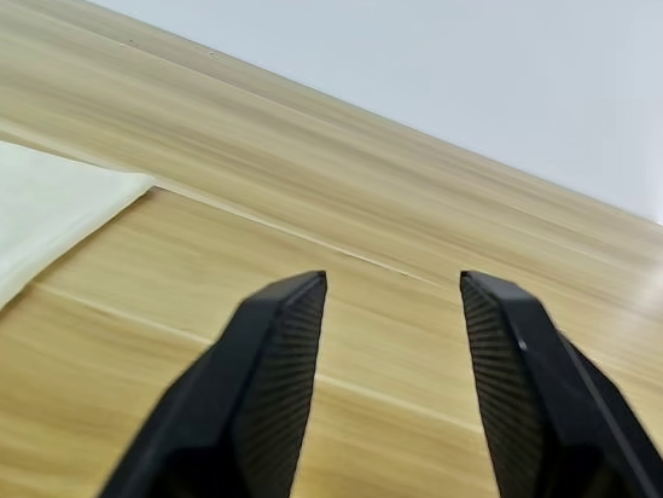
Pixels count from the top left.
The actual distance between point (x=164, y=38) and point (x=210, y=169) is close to 0.358 metres.
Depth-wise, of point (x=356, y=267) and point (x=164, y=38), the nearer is point (x=356, y=267).
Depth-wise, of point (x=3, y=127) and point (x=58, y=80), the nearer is point (x=3, y=127).
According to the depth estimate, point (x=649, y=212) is 0.567 metres from the camera.
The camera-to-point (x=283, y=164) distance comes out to 0.364 metres.
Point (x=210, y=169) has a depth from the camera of 0.318 metres.
